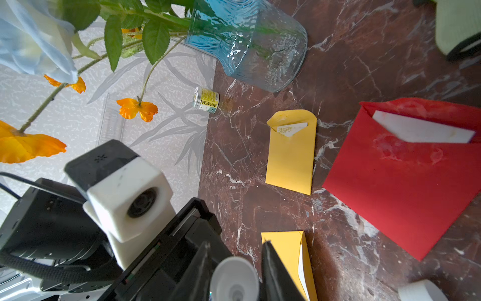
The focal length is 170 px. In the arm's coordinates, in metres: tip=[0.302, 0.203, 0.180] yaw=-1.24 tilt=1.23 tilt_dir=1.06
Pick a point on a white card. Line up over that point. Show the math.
White card: at (413, 130)
Going straight down, the gripper lands at: (386, 232)
Gap right in the image ≈ 0.043 m
Gap up in the image ≈ 0.088 m
Image right, in the arm's axes = (cos(yaw), sin(yaw)) = (cos(-1.24), sin(-1.24)) = (0.325, -0.946)
Image up, in the arm's axes = (-sin(yaw), cos(yaw)) = (0.946, 0.325)
Move = gap right × image right + gap up × image up = 0.043 × (0.325, -0.946) + 0.088 × (0.946, 0.325) = (0.097, -0.012) m
Goal = tip + move = (0.302, 0.203) + (0.097, -0.012) = (0.399, 0.191) m
Distance to move = √(0.097² + (-0.012)²) = 0.098 m
Lined up before moving (within 0.02 m)? 0.098 ≥ 0.02, so no
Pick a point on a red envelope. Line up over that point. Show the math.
Red envelope: at (409, 186)
Going straight down, the gripper lands at: (386, 232)
Gap right in the image ≈ 0.029 m
Gap up in the image ≈ 0.040 m
Image right, in the arm's axes = (cos(yaw), sin(yaw)) = (cos(-1.24), sin(-1.24)) = (0.325, -0.946)
Image up, in the arm's axes = (-sin(yaw), cos(yaw)) = (0.946, 0.325)
Move = gap right × image right + gap up × image up = 0.029 × (0.325, -0.946) + 0.040 × (0.946, 0.325) = (0.047, -0.014) m
Goal = tip + move = (0.302, 0.203) + (0.047, -0.014) = (0.349, 0.189) m
Distance to move = √(0.047² + (-0.014)²) = 0.049 m
Lined up before moving (within 0.02 m)? 0.049 ≥ 0.02, so no
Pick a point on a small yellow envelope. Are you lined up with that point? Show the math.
Small yellow envelope: at (289, 243)
Going straight down, the gripper lands at: (386, 232)
Gap right in the image ≈ -0.135 m
Gap up in the image ≈ -0.030 m
Image right, in the arm's axes = (cos(yaw), sin(yaw)) = (cos(-1.24), sin(-1.24)) = (0.325, -0.946)
Image up, in the arm's axes = (-sin(yaw), cos(yaw)) = (0.946, 0.325)
Move = gap right × image right + gap up × image up = -0.135 × (0.325, -0.946) + (-0.030) × (0.946, 0.325) = (-0.072, 0.118) m
Goal = tip + move = (0.302, 0.203) + (-0.072, 0.118) = (0.230, 0.321) m
Distance to move = √((-0.072)² + 0.118²) = 0.138 m
Lined up (within 0.02 m)? 0.138 ≥ 0.02, so no
